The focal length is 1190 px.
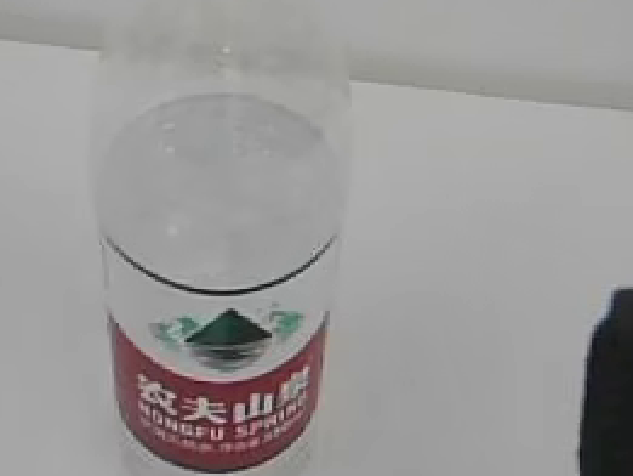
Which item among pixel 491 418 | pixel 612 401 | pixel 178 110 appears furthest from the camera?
pixel 491 418

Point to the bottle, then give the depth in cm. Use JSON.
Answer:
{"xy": [217, 200], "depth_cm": 27.0}

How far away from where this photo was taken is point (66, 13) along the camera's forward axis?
52.4 cm

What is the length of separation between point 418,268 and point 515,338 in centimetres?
4.4

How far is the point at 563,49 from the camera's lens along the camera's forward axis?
0.510 m

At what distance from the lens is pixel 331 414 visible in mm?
410

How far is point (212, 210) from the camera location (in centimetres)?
27.1

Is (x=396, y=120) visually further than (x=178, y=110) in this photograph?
Yes

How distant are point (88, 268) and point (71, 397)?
2.13 inches

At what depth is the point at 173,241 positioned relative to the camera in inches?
10.90

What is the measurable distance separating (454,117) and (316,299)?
8.48 inches

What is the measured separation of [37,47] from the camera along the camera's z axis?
0.518 metres

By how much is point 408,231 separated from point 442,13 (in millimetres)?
102

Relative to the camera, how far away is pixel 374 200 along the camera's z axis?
0.472 metres

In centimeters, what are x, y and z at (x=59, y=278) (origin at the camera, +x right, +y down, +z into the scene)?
(-9.4, 1.4, 43.8)

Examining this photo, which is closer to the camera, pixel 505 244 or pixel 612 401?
pixel 612 401

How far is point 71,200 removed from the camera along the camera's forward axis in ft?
1.516

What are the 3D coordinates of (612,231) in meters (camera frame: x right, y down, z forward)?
(0.114, -0.003, 0.468)
